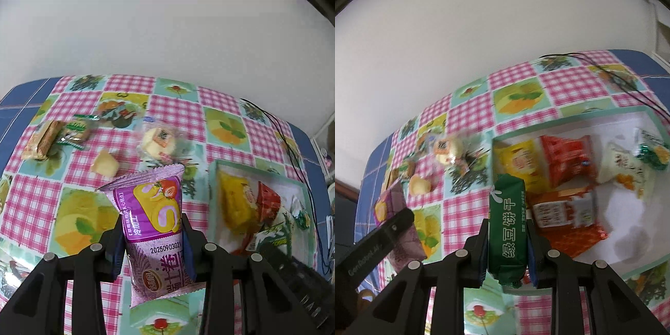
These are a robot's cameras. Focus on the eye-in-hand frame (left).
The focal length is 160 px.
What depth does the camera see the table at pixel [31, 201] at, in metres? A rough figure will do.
0.19 metres

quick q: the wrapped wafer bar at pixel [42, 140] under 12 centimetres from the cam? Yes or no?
No

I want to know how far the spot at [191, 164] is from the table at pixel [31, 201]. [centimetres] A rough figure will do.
29 centimetres

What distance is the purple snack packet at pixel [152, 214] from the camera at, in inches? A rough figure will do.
3 inches

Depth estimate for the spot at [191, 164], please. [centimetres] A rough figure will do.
28 centimetres

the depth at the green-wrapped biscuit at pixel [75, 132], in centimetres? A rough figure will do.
25 centimetres

